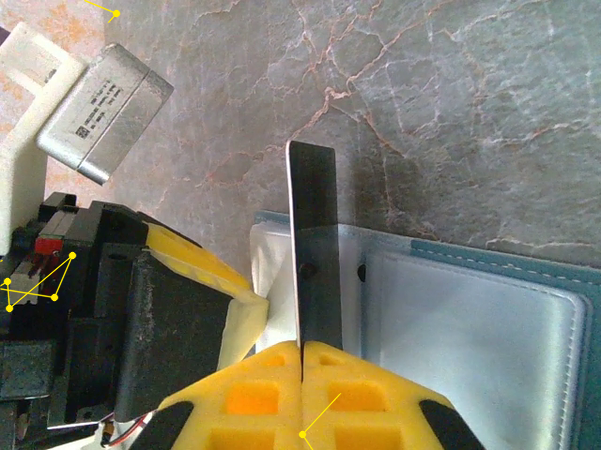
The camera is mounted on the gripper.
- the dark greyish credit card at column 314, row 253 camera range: 10 cm.
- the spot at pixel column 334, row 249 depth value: 12 cm.
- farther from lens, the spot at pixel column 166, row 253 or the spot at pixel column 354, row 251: The spot at pixel column 166, row 253.
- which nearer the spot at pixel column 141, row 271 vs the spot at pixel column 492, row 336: The spot at pixel column 492, row 336.
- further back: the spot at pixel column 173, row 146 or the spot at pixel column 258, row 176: The spot at pixel column 173, row 146.
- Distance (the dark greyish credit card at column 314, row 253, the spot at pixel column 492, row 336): 5 cm.
